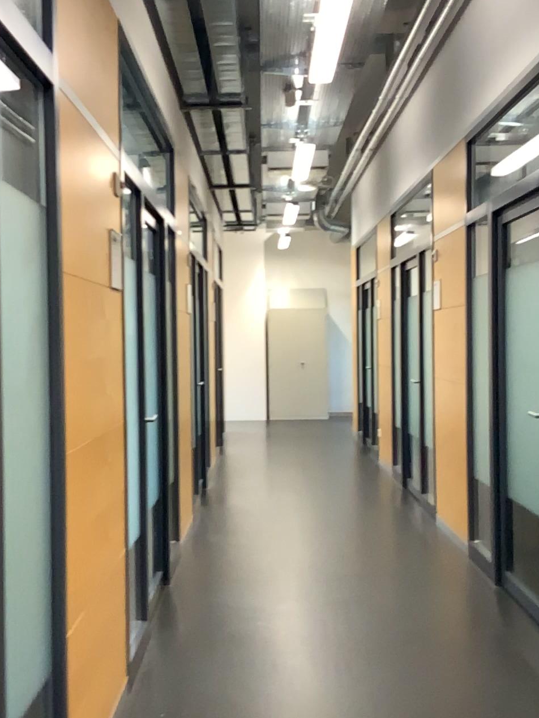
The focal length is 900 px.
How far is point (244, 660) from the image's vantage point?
3.82 meters

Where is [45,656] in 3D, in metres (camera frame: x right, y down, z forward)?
(-0.59, 0.78, 2.33)

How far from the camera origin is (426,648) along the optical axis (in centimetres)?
397

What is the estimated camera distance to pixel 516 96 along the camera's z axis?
14.2ft

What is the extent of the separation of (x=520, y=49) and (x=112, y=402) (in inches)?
101

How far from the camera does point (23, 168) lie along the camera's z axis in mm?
2310

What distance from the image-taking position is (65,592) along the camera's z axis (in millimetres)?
2535

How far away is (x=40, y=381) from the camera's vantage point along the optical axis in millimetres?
2360

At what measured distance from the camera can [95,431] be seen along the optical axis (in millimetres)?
3006

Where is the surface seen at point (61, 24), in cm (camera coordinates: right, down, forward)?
(-62, -100, 267)

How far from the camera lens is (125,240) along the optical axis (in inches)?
137

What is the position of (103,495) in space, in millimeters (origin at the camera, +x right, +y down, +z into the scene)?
(-573, 473, 3104)

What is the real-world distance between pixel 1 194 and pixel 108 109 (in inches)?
46.5

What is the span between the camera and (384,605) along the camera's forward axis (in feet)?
14.9
